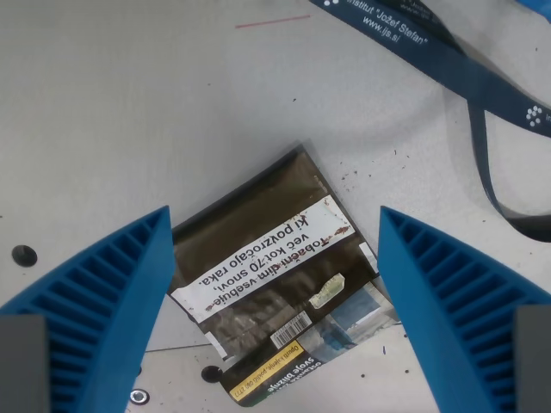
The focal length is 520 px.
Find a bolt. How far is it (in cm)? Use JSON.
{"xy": [138, 396], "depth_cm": 44.3}
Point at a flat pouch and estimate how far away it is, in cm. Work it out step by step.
Pixel: (275, 285)
Opposite edges: (220, 199), (318, 366)
Apparent size = sqrt((318 - 220)**2 + (366 - 199)**2) = 194 px
True size ~ 14.8 cm
Depth = focal length * true size / apparent size = 520 * 14.8 / 194 = 39.7 cm
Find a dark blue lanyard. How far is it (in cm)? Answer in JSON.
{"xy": [448, 64], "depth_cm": 31.3}
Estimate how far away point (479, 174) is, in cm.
36.0
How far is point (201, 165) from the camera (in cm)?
35.6
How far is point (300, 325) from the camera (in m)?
0.385
